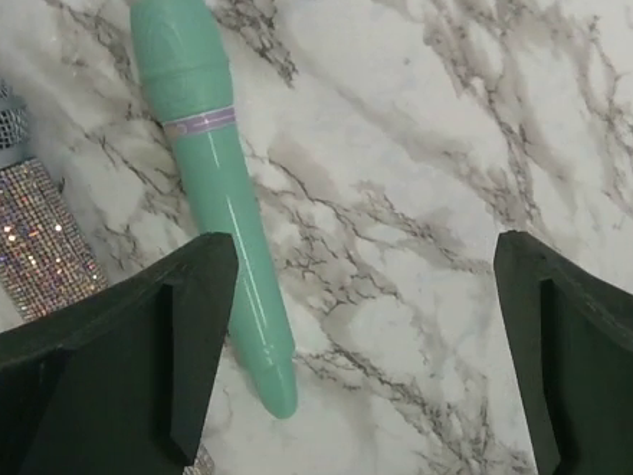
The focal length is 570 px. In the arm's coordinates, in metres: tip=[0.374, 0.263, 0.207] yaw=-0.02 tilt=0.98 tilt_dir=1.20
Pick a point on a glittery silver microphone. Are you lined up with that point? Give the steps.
Glittery silver microphone: pixel (5, 196)
Going straight down, the gripper lands at: (234, 216)
Offset right in the picture ~ -0.100 m
Offset up in the picture ~ 0.013 m
Picture right, in the arm's axes = (cos(yaw), sin(yaw)) = (cos(-0.02), sin(-0.02)) = (1.000, -0.020)
Picture up, in the arm's axes = (-sin(yaw), cos(yaw)) = (0.020, 1.000)
Move = offset right * picture right + offset up * picture up = -0.100 * (1.000, -0.020) + 0.013 * (0.020, 1.000) = (-0.100, 0.015) m
New position = tip + move = (0.374, 0.263) + (-0.100, 0.015) = (0.274, 0.278) m
Length of the move = sqrt((-0.100)**2 + 0.015**2) = 0.101 m
Lined up (within 0.02 m)? 0.101 >= 0.02, so no
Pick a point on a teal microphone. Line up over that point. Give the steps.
Teal microphone: pixel (184, 66)
Going straight down, the gripper lands at: (234, 216)
Offset right in the picture ~ -0.026 m
Offset up in the picture ~ 0.074 m
Picture right, in the arm's axes = (cos(yaw), sin(yaw)) = (cos(-0.02), sin(-0.02)) = (1.000, -0.020)
Picture up, in the arm's axes = (-sin(yaw), cos(yaw)) = (0.020, 1.000)
Move = offset right * picture right + offset up * picture up = -0.026 * (1.000, -0.020) + 0.074 * (0.020, 1.000) = (-0.025, 0.075) m
New position = tip + move = (0.374, 0.263) + (-0.025, 0.075) = (0.349, 0.338) m
Length of the move = sqrt((-0.025)**2 + 0.075**2) = 0.079 m
Lined up to begin with (within 0.02 m)? 0.079 >= 0.02, so no
